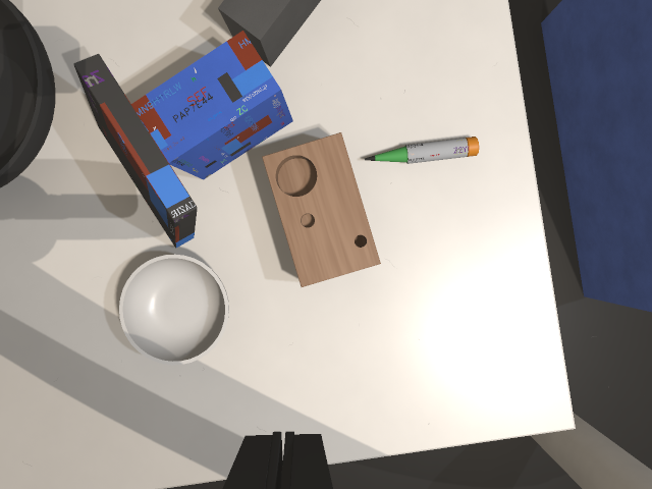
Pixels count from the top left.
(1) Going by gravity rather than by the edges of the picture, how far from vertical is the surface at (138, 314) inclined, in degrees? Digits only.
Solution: 36
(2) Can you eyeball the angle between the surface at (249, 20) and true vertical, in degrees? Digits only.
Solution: 90
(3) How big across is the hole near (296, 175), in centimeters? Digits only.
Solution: 3.2
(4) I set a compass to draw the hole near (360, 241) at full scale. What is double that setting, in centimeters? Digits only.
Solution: 1.0
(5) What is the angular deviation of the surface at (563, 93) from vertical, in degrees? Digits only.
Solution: 0
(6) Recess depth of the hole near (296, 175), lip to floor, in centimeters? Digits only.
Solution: 1.4
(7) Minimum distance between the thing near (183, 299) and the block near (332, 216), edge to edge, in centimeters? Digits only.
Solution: 6.1
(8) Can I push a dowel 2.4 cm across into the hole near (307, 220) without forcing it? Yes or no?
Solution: No
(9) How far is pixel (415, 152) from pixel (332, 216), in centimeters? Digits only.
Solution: 9.1
